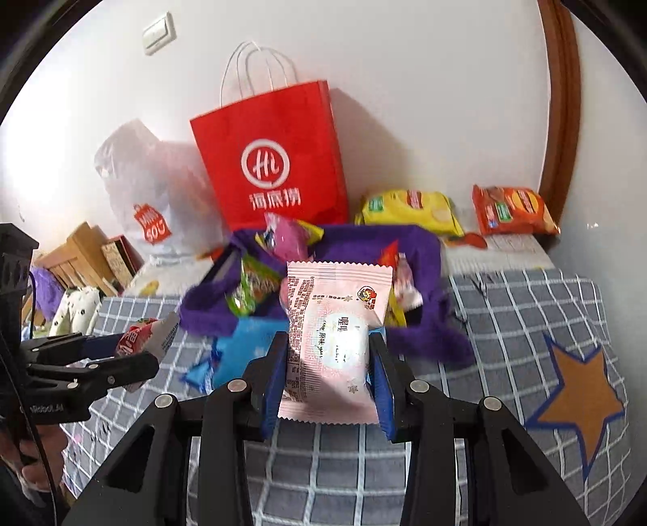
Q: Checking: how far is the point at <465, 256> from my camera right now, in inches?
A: 14.0 in
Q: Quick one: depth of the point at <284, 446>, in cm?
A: 19.7 cm
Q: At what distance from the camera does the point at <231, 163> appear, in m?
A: 0.364 m
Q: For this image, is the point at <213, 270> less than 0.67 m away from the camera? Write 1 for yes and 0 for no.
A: 1
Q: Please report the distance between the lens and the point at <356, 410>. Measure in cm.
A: 9.7 cm
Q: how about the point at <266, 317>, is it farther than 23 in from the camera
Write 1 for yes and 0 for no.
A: 0
